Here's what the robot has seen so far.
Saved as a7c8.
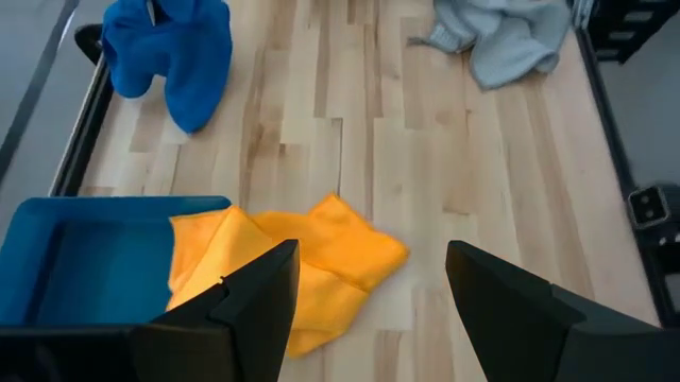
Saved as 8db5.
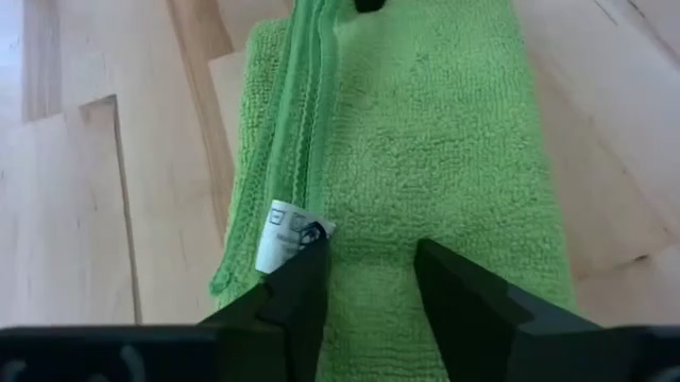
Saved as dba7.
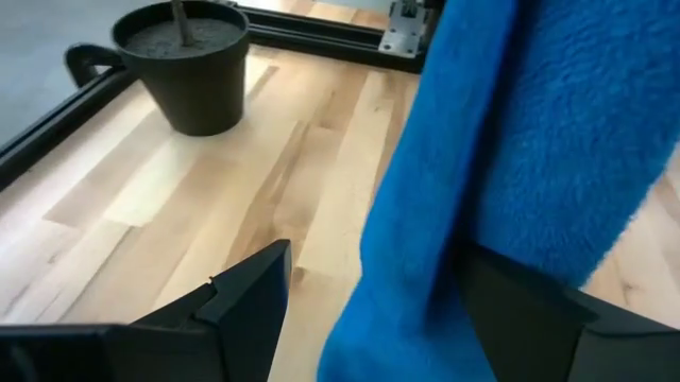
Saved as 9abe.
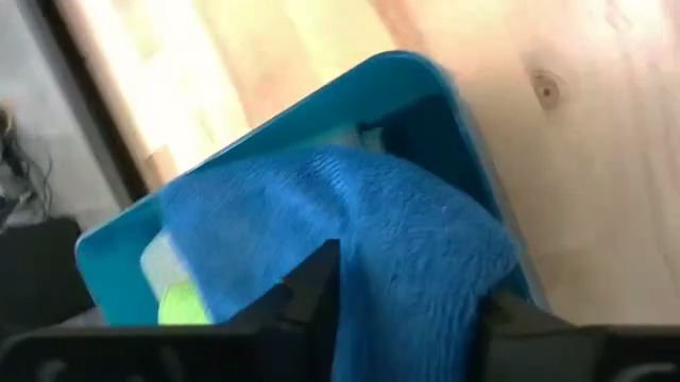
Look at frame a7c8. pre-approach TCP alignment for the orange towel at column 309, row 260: left: 49 mm, down: 151 mm
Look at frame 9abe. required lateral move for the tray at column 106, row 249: left
